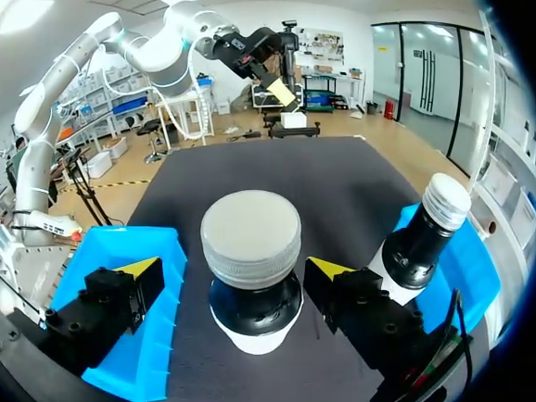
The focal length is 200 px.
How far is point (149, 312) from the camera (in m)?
0.147
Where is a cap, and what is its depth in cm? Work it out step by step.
Location: (249, 232)
Edge pixels: (201, 239), (299, 239)
Apparent size = 299 - 201 = 98 px
Physical size ≈ 3.7 cm
Depth = focal length * physical size / apparent size = 200 * 3.7 / 98 = 7.6 cm
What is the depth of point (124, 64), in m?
2.836
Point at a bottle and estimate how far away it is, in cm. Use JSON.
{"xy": [392, 263], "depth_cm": 11.2}
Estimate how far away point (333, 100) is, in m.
3.467
